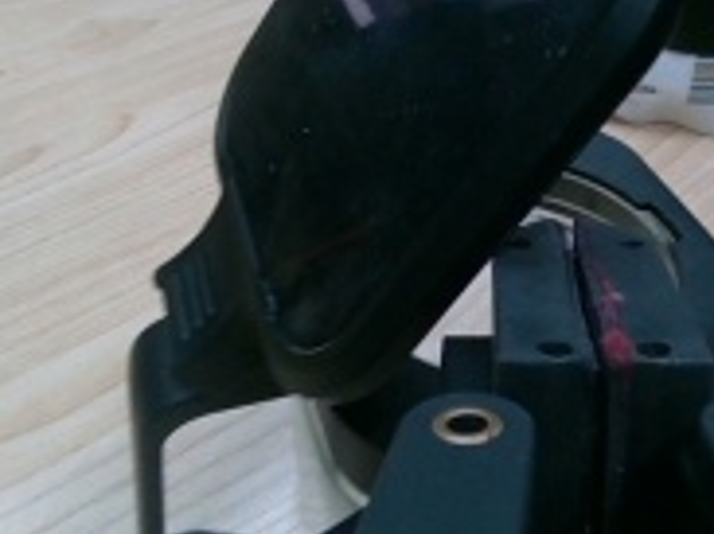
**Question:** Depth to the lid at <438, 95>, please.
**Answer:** Roughly 10.1 cm.

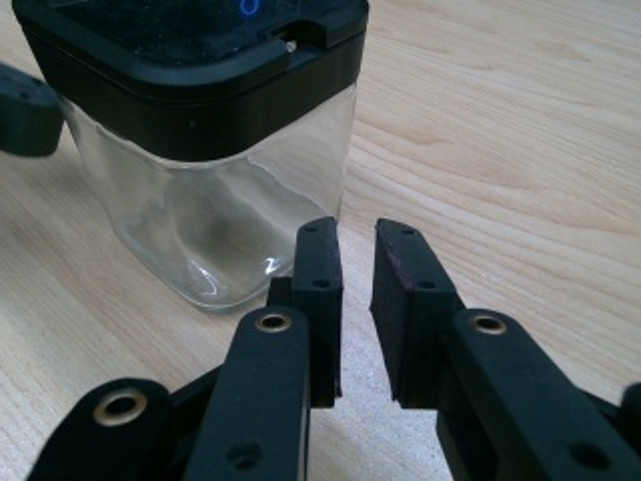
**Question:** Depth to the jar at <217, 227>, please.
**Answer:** Roughly 14.6 cm.

